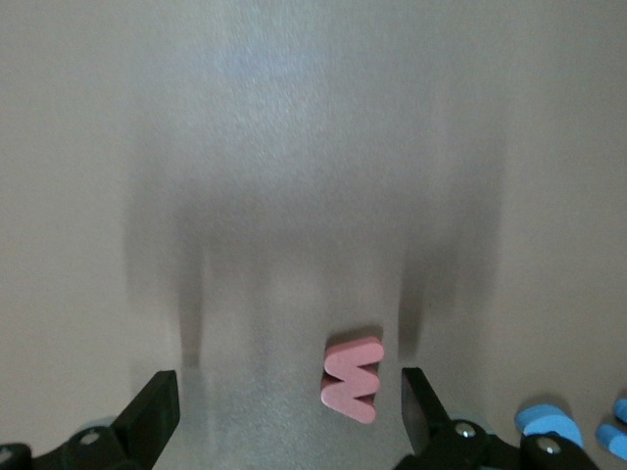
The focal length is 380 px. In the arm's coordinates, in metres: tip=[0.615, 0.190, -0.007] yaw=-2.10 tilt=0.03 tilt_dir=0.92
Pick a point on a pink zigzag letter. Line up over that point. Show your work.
Pink zigzag letter: pixel (347, 396)
Going straight down, the gripper lands at: (291, 371)
Offset right in the image: about 0.023 m
Offset up in the image: about -0.008 m
Image right, in the arm's axes = (cos(yaw), sin(yaw)) = (cos(-2.10), sin(-2.10)) = (-0.505, -0.863)
Image up, in the arm's axes = (-sin(yaw), cos(yaw)) = (0.863, -0.505)
Move = offset right * image right + offset up * image up = 0.023 * (-0.505, -0.863) + (-0.008) * (0.863, -0.505) = (-0.019, -0.016) m
Target = tip + move = (0.615, 0.190) + (-0.019, -0.016) = (0.596, 0.174) m
Length of the move = sqrt((-0.019)^2 + (-0.016)^2) = 0.025 m
Already lined up (within 0.02 m)? 0.025 >= 0.02, so no
